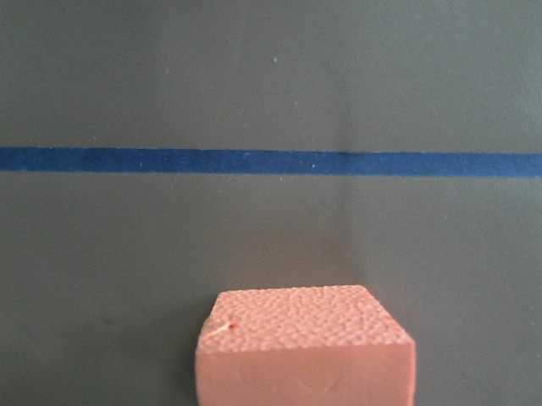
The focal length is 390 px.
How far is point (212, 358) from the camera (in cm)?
10.4
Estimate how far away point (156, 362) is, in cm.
16.5
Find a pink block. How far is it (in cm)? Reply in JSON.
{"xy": [324, 346], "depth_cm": 10.6}
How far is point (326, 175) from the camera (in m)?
0.161
